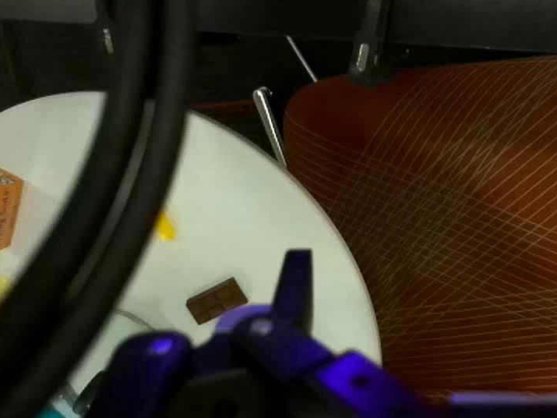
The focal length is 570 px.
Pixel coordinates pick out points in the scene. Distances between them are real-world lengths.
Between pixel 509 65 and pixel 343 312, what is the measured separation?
429 millimetres

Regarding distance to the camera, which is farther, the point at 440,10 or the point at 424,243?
the point at 424,243

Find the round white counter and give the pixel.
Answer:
(259, 214)

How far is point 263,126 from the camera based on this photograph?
151.1 cm

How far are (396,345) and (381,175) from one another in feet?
0.945

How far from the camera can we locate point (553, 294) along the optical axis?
82.2 cm

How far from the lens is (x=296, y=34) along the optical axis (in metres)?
0.532

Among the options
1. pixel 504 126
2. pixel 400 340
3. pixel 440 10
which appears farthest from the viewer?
pixel 400 340

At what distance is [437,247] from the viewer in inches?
34.11

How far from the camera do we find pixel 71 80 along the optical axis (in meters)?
1.486

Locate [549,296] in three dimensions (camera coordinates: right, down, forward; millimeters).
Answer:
(412, 134, 825)

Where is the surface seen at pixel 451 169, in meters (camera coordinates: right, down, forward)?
(0.259, -0.059, 0.829)

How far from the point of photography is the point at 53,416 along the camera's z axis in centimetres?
76.9

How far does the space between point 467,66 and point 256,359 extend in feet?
2.520

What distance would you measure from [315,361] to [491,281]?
2.695 feet

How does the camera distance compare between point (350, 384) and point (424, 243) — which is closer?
point (350, 384)

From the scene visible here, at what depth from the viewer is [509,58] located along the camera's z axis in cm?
79.2

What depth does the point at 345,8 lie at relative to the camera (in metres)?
0.510

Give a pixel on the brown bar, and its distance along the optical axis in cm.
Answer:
(217, 301), 65.3 cm
